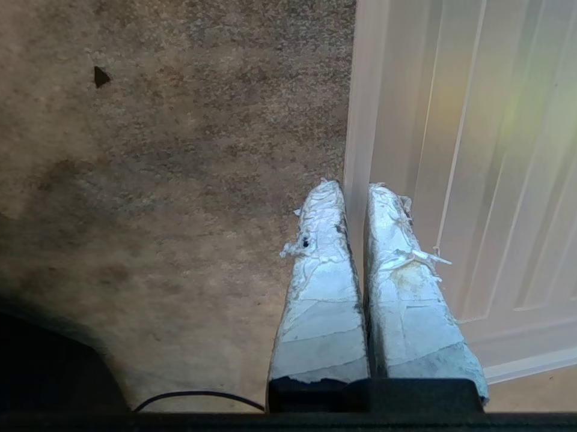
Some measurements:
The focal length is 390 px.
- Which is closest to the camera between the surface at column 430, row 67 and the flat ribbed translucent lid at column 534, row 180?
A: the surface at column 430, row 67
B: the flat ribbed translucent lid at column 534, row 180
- A
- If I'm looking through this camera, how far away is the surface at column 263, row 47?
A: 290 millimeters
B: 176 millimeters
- A
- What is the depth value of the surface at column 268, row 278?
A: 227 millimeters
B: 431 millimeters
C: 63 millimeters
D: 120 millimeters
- B
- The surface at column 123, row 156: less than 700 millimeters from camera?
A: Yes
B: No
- A
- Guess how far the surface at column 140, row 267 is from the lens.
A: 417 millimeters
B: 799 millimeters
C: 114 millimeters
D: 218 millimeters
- A
